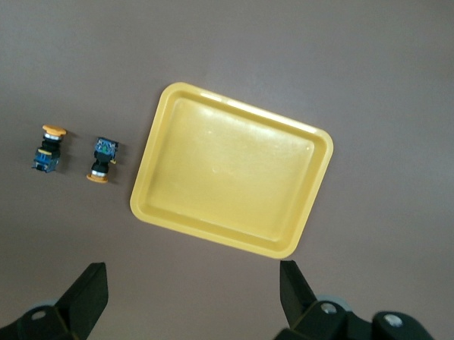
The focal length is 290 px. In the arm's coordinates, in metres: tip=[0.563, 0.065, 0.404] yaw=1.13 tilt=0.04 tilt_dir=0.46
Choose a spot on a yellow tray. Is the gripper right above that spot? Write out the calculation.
Yellow tray: pixel (230, 169)
Spot straight below the gripper: (198, 160)
Error right in the picture ~ 0.064 m
Error up in the picture ~ -0.018 m
Picture right, in the arm's axes = (cos(yaw), sin(yaw)) = (cos(1.13), sin(1.13)) = (0.427, 0.904)
Picture up, in the arm's axes = (-sin(yaw), cos(yaw)) = (-0.904, 0.427)
Move = error right * picture right + error up * picture up = 0.064 * (0.427, 0.904) + (-0.018) * (-0.904, 0.427) = (0.044, 0.050) m
New position = tip + move = (0.563, 0.065) + (0.044, 0.050) = (0.607, 0.115) m
Length of the move = sqrt(0.044**2 + 0.050**2) = 0.067 m
Lined up (within 0.02 m)? 0.067 >= 0.02, so no
